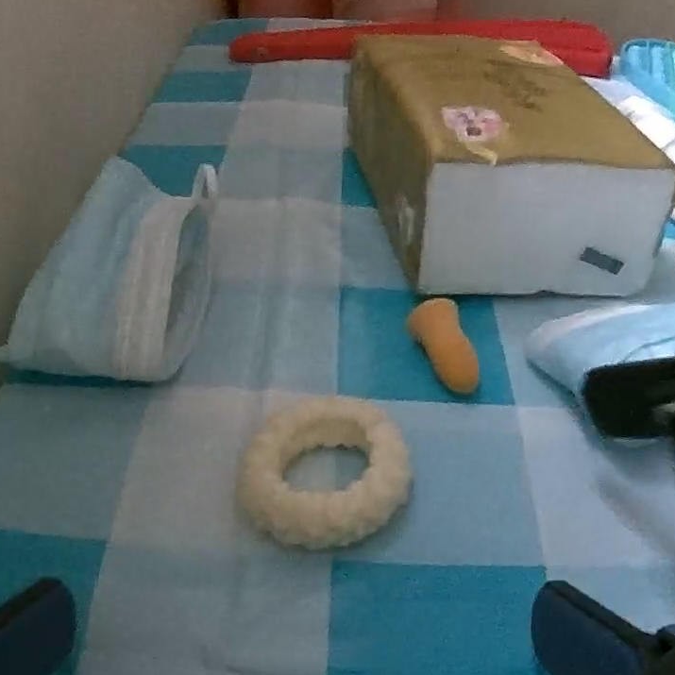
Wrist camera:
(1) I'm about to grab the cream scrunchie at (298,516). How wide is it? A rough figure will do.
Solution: Approximately 42 millimeters.
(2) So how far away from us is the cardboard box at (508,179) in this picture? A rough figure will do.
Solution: Around 202 millimeters.
